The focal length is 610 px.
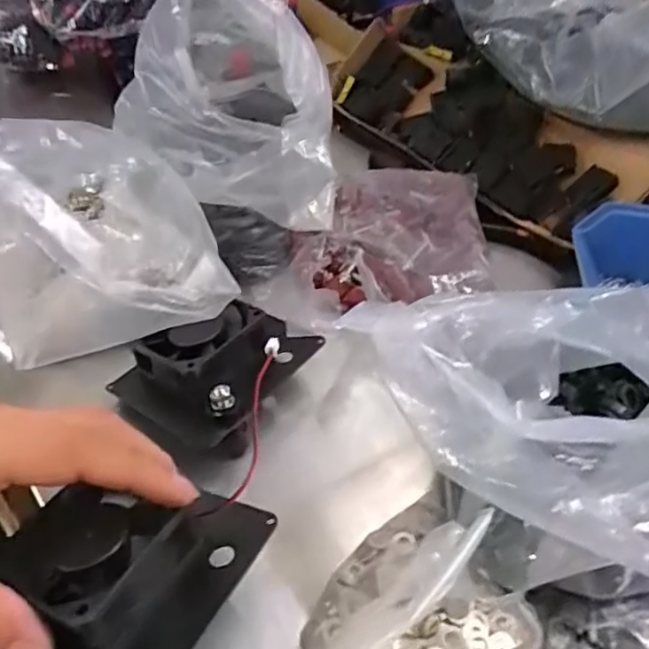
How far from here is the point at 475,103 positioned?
0.506 m

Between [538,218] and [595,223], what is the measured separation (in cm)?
5.5

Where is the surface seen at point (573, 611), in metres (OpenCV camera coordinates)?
(0.111, 0.127, 0.276)

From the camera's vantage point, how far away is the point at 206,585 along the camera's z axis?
0.245 meters

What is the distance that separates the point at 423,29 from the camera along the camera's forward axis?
587mm

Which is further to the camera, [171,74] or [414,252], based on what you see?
[414,252]

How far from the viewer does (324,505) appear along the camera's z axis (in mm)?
327

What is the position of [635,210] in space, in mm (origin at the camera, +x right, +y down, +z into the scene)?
(218, -80, 420)

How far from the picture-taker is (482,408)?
0.235m

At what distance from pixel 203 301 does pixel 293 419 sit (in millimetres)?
89

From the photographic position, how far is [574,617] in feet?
0.902

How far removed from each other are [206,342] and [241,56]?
22.9 centimetres

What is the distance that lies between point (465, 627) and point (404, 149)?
1.276 feet

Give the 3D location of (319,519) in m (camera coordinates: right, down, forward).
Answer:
(-0.002, 0.101, 0.322)

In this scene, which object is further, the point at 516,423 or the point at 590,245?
the point at 590,245

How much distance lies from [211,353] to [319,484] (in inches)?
3.65

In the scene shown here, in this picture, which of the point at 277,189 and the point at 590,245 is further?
the point at 590,245

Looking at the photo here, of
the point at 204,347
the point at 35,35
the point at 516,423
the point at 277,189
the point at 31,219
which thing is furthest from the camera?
the point at 35,35

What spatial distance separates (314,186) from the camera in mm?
364

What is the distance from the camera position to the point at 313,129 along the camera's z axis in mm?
350

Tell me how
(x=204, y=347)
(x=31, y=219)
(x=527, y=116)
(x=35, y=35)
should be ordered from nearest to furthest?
(x=31, y=219)
(x=204, y=347)
(x=527, y=116)
(x=35, y=35)

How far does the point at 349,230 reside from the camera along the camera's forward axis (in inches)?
17.38

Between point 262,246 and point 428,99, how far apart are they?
0.243 meters
